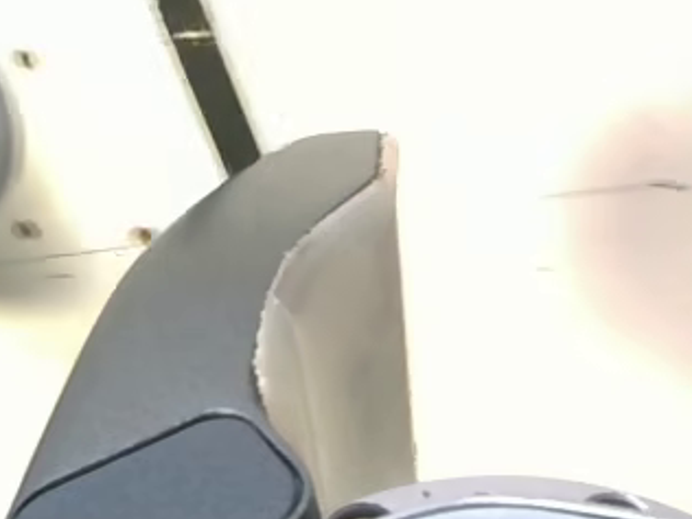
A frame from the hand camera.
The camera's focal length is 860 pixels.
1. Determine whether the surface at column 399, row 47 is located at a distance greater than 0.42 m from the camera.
No
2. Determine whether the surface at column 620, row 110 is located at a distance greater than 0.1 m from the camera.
Yes
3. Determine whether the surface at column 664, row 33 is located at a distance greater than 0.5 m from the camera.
No
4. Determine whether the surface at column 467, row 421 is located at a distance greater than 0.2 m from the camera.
Yes
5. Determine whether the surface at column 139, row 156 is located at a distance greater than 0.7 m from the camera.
No
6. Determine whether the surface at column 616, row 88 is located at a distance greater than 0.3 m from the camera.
No
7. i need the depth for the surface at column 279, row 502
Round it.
About 0.07 m
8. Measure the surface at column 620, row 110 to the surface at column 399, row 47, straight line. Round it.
About 0.06 m
